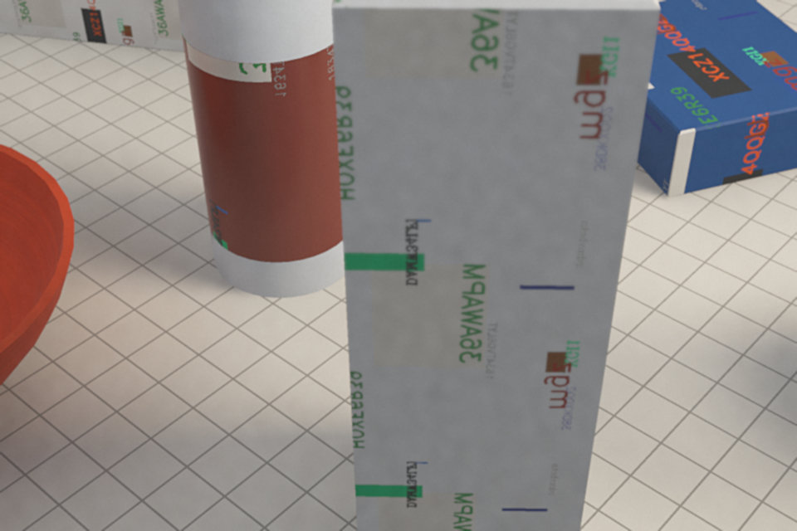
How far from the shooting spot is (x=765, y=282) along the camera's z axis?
375 millimetres

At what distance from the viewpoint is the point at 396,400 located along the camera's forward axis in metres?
0.193

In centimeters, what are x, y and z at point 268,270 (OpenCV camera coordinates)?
(-4.1, 0.2, 36.4)

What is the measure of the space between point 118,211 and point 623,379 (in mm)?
187

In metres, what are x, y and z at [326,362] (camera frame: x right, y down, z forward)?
(-0.022, 0.030, 0.348)

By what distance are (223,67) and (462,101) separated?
17.6 cm

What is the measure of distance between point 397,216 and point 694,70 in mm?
285

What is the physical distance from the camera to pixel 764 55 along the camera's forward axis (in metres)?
0.432

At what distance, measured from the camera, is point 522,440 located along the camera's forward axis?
0.199 metres

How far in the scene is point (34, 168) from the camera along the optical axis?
1.162 feet

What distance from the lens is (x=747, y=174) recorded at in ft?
1.366

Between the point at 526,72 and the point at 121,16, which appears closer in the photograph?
the point at 526,72

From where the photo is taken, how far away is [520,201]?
0.166m

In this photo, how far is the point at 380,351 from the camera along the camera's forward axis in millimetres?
186

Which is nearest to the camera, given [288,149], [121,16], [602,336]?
[602,336]

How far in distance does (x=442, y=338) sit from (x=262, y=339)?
17.9cm

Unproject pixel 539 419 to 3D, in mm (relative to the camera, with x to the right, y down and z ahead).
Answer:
(24, 26, 195)

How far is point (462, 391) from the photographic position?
0.628ft

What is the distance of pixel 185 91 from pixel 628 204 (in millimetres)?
332

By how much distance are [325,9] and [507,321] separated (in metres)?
0.160

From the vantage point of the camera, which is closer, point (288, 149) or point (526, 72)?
point (526, 72)

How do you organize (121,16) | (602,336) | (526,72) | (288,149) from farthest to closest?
1. (121,16)
2. (288,149)
3. (602,336)
4. (526,72)
